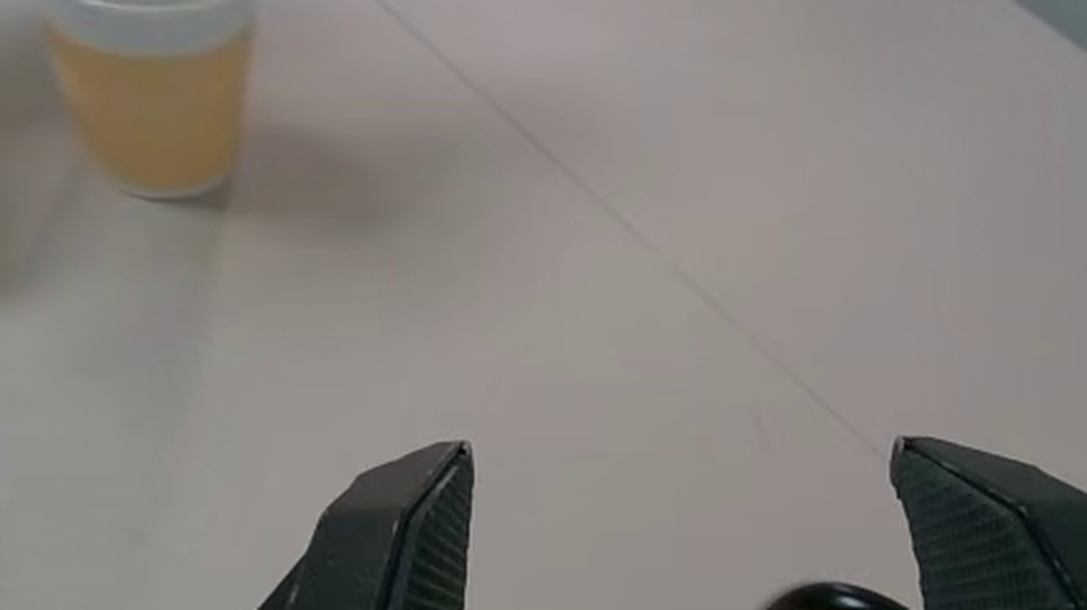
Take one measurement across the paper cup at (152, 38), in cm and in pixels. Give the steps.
Actual span ≈ 5.8 cm
Edges: (48, 38), (250, 38)
Span in the image = 250 - 48 = 202 px
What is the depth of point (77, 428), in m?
0.276
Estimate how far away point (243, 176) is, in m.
0.347
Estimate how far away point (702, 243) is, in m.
0.376
